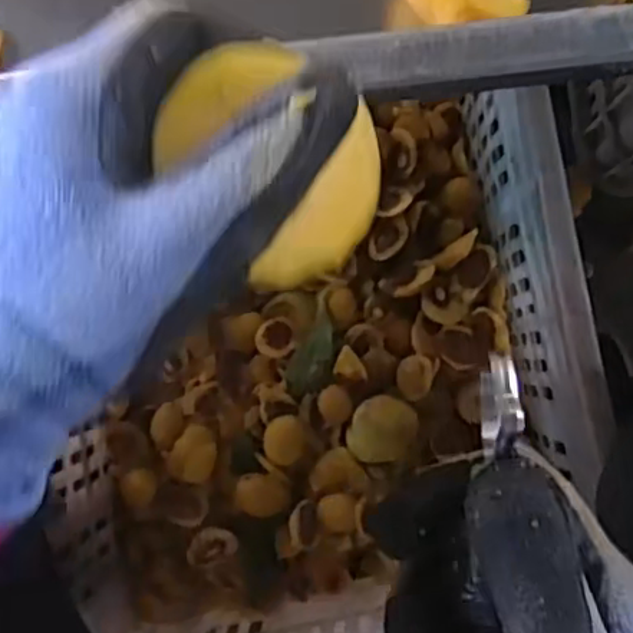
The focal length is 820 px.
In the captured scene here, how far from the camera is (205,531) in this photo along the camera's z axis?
1.996 ft

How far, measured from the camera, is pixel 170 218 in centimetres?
18.4

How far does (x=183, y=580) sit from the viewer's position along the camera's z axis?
635mm

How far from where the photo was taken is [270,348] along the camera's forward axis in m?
0.609

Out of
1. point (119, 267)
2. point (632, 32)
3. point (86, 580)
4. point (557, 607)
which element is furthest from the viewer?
point (86, 580)

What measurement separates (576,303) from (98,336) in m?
0.329

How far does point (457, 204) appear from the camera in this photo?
60.2cm

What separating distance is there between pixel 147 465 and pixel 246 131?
0.487 metres

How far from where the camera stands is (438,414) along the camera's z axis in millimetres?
577

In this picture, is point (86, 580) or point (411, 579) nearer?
point (411, 579)

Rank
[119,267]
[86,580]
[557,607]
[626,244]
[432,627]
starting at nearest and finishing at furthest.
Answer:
[119,267] < [557,607] < [432,627] < [86,580] < [626,244]

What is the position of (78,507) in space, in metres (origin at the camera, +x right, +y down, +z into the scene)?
(-0.154, 0.123, 0.553)

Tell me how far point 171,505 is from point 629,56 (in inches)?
18.15

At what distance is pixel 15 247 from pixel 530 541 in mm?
143

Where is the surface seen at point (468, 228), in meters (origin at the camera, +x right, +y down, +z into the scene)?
(0.114, -0.066, 0.598)

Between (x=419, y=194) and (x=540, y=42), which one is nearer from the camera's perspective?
(x=540, y=42)

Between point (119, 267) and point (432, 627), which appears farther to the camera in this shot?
point (432, 627)

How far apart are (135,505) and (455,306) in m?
0.276

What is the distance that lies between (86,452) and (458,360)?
0.269 meters

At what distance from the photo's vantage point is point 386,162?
599mm

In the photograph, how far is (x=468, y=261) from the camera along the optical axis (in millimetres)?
601

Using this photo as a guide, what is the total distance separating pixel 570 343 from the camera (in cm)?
45.9

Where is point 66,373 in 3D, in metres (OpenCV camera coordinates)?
(-0.056, 0.013, 0.190)
